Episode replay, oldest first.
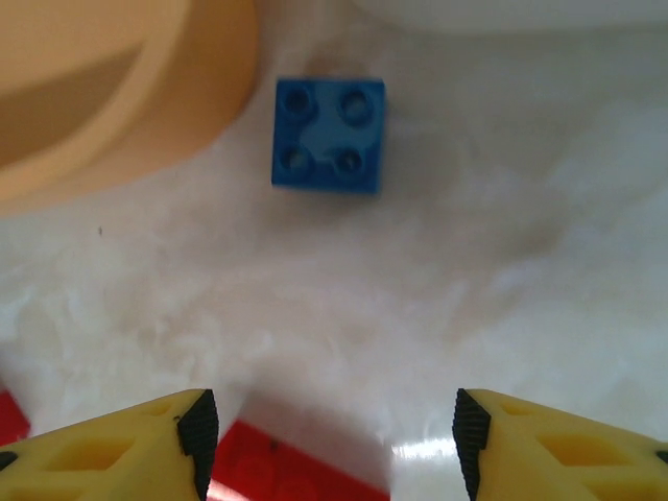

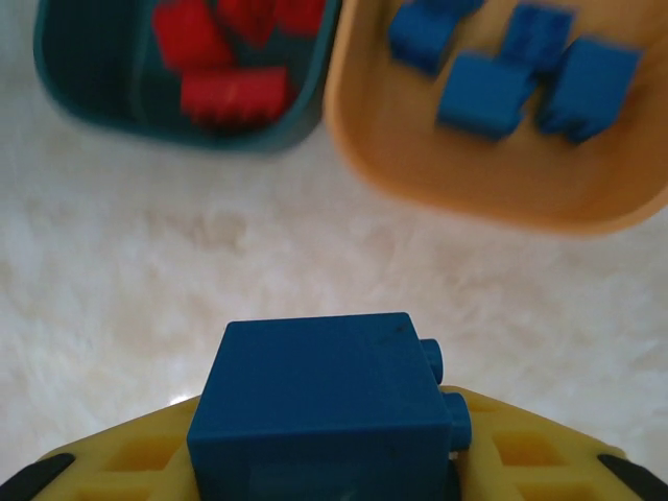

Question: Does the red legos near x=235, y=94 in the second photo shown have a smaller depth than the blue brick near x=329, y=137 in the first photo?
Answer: nope

